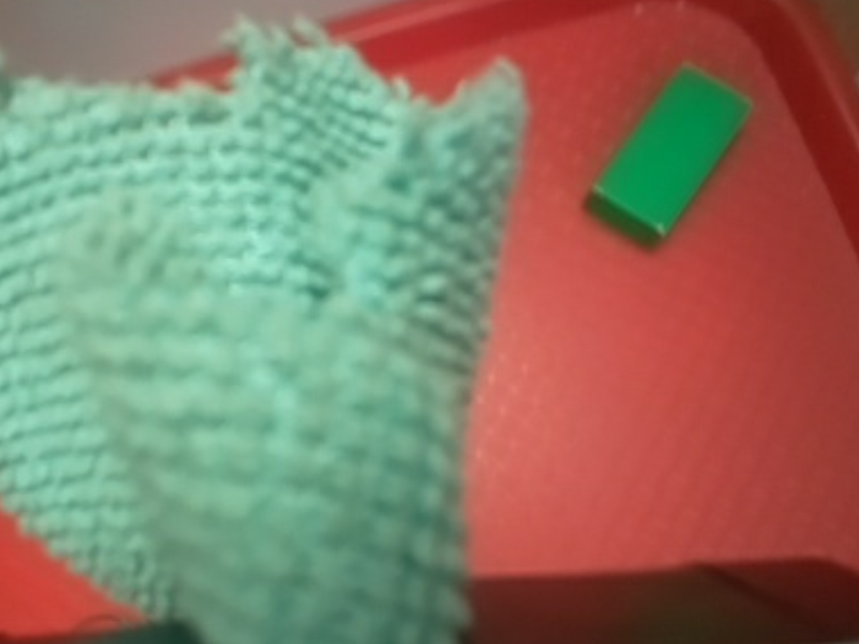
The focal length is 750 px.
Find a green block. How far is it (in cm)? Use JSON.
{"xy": [692, 121], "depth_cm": 25.7}
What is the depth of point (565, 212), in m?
0.265
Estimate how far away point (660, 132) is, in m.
0.256
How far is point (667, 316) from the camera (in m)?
0.257
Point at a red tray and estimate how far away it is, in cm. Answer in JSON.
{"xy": [751, 391], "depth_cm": 25.0}
